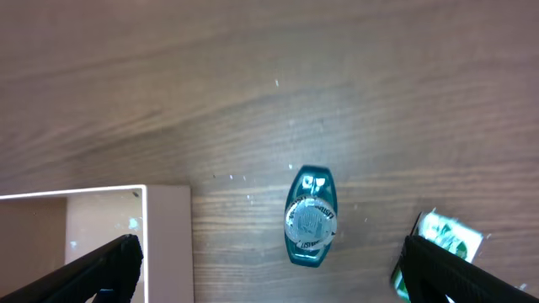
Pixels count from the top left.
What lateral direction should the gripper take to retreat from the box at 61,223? right
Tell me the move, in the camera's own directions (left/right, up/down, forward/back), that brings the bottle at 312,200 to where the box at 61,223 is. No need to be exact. left by 31 centimeters, down by 7 centimeters and forward by 21 centimeters
